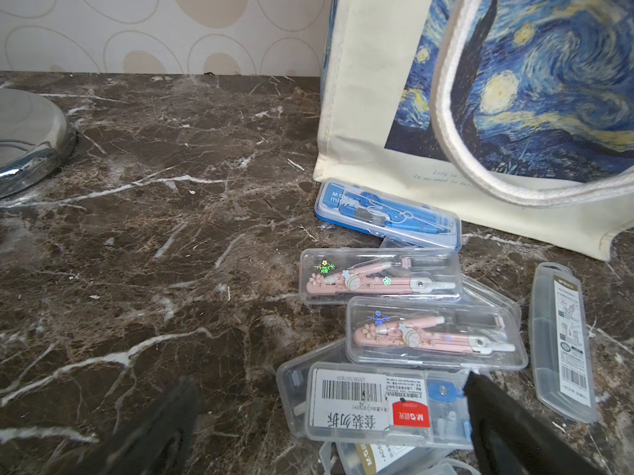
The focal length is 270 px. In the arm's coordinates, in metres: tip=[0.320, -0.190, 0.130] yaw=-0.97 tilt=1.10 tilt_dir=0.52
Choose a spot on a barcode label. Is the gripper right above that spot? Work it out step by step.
Barcode label: at (334, 390)
Spot straight below the gripper: (308, 413)
Gap right in the picture ~ 0.016 m
Gap up in the picture ~ 0.012 m
Picture right, in the arm's axes = (cos(yaw), sin(yaw)) = (cos(-0.97), sin(-0.97)) = (0.565, -0.825)
Picture up, in the arm's axes = (-sin(yaw), cos(yaw)) = (0.825, 0.565)
Move = gap right * picture right + gap up * picture up = 0.016 * (0.565, -0.825) + 0.012 * (0.825, 0.565) = (0.019, -0.006) m
Target = tip + move = (0.320, -0.190) + (0.019, -0.006) = (0.339, -0.196) m
Length of the move = sqrt(0.019**2 + (-0.006)**2) = 0.01992 m
Lined up (within 0.02 m)? 0.01992 < 0.02, so yes
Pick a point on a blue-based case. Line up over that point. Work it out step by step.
Blue-based case: at (364, 210)
Spot straight below the gripper: (308, 413)
Gap right in the picture ~ 0.052 m
Gap up in the picture ~ 0.173 m
Picture right, in the arm's axes = (cos(yaw), sin(yaw)) = (cos(-0.97), sin(-0.97)) = (0.565, -0.825)
Picture up, in the arm's axes = (-sin(yaw), cos(yaw)) = (0.825, 0.565)
Move = gap right * picture right + gap up * picture up = 0.052 * (0.565, -0.825) + 0.173 * (0.825, 0.565) = (0.172, 0.055) m
Target = tip + move = (0.320, -0.190) + (0.172, 0.055) = (0.492, -0.135) m
Length of the move = sqrt(0.172**2 + 0.055**2) = 0.181 m
Lined up before the move (within 0.02 m)? 0.181 >= 0.02, so no
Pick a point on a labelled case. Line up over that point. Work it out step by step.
Labelled case: at (340, 273)
Spot straight below the gripper: (308, 413)
Gap right in the picture ~ 0.023 m
Gap up in the picture ~ 0.097 m
Picture right, in the arm's axes = (cos(yaw), sin(yaw)) = (cos(-0.97), sin(-0.97)) = (0.565, -0.825)
Picture up, in the arm's axes = (-sin(yaw), cos(yaw)) = (0.825, 0.565)
Move = gap right * picture right + gap up * picture up = 0.023 * (0.565, -0.825) + 0.097 * (0.825, 0.565) = (0.093, 0.036) m
Target = tip + move = (0.320, -0.190) + (0.093, 0.036) = (0.413, -0.154) m
Length of the move = sqrt(0.093**2 + 0.036**2) = 0.100 m
Lined up before the move (within 0.02 m)? 0.100 >= 0.02, so no
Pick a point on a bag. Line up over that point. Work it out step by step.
Bag: at (582, 87)
Spot straight below the gripper: (308, 413)
Gap right in the picture ~ 0.194 m
Gap up in the picture ~ 0.196 m
Picture right, in the arm's axes = (cos(yaw), sin(yaw)) = (cos(-0.97), sin(-0.97)) = (0.565, -0.825)
Picture up, in the arm's axes = (-sin(yaw), cos(yaw)) = (0.825, 0.565)
Move = gap right * picture right + gap up * picture up = 0.194 * (0.565, -0.825) + 0.196 * (0.825, 0.565) = (0.271, -0.049) m
Target = tip + move = (0.320, -0.190) + (0.271, -0.049) = (0.591, -0.239) m
Length of the move = sqrt(0.271**2 + (-0.049)**2) = 0.275 m
Lined up before the move (within 0.02 m)? 0.275 >= 0.02, so no
